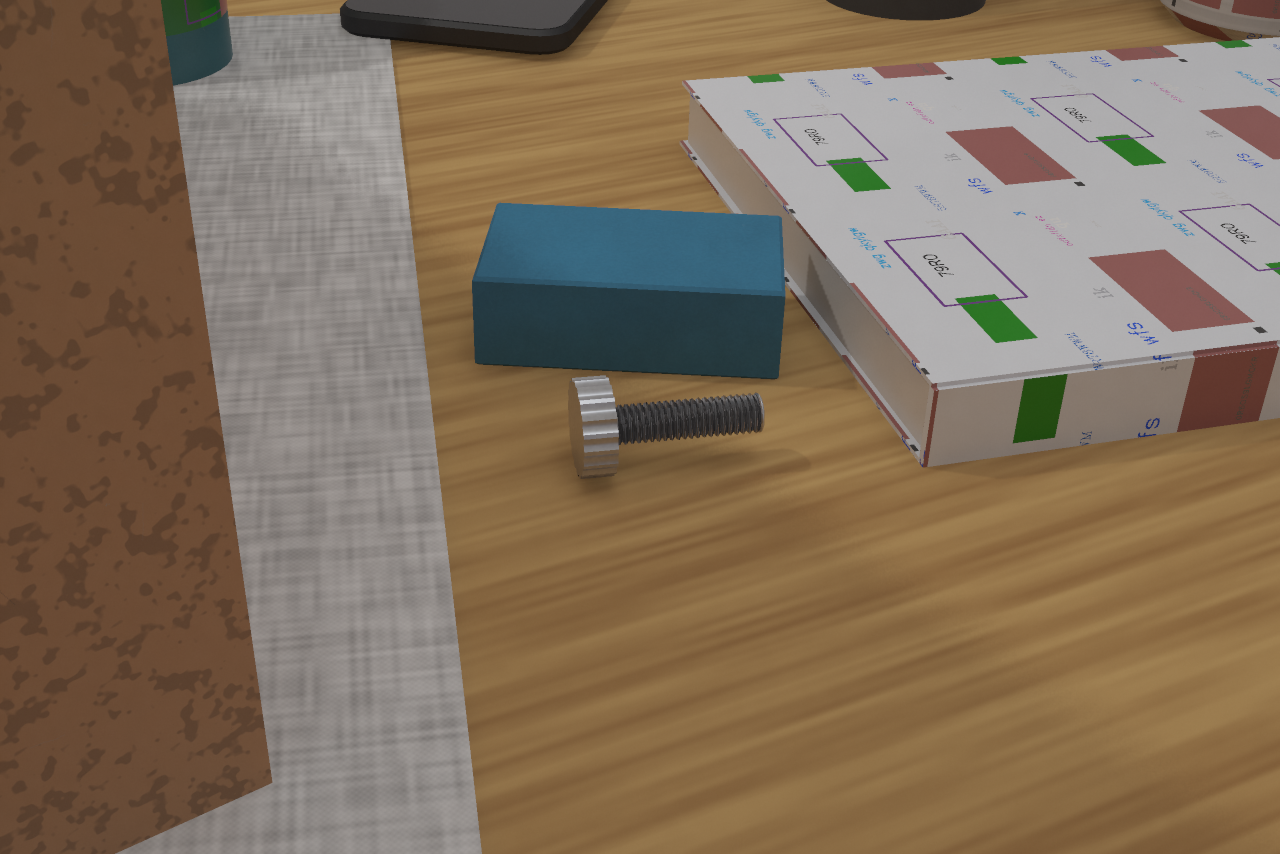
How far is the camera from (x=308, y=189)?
401mm

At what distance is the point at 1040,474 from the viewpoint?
0.991ft

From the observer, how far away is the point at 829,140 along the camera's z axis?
394 mm

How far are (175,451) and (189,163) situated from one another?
0.797ft

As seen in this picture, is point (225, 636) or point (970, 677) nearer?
point (225, 636)

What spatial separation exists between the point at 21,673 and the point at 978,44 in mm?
408

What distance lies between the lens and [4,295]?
0.168 metres

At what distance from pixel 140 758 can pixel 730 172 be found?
24.1cm

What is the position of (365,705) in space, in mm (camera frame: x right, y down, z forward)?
(-42, 43, 240)

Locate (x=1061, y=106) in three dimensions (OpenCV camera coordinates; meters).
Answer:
(0.113, -0.086, 0.418)

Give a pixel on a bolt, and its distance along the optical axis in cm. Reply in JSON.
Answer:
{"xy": [646, 422], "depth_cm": 29.3}

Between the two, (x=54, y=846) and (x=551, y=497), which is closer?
(x=54, y=846)

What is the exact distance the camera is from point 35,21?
15.7 cm

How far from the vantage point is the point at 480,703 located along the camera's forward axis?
0.244 meters

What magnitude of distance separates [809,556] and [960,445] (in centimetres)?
4.5

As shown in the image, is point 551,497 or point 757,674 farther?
point 551,497

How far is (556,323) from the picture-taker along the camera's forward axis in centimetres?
32.5

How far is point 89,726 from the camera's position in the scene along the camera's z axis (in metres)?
0.202
